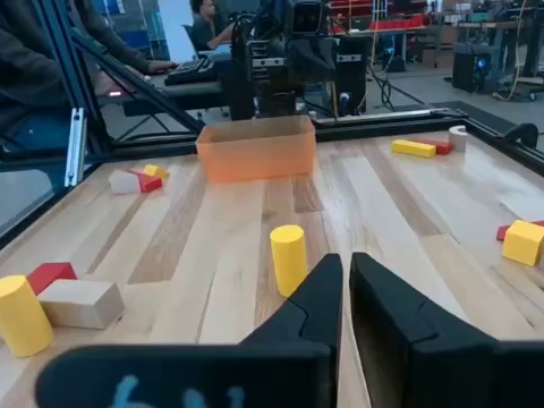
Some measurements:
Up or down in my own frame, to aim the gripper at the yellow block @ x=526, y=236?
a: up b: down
b
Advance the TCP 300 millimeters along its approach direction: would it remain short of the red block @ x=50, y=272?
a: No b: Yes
a
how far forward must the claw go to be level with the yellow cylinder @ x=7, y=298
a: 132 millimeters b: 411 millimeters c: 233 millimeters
a
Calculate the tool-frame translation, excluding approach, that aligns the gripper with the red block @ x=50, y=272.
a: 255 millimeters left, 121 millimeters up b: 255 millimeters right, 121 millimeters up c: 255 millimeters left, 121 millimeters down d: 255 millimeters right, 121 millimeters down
c
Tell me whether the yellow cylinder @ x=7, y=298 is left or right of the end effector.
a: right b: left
b
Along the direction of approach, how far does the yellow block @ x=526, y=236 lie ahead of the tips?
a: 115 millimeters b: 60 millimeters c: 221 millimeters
c
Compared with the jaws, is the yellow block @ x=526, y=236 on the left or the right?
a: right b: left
a
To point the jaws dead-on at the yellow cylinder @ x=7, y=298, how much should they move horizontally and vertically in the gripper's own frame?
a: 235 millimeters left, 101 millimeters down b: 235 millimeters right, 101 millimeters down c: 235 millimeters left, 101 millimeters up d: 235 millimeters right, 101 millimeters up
a
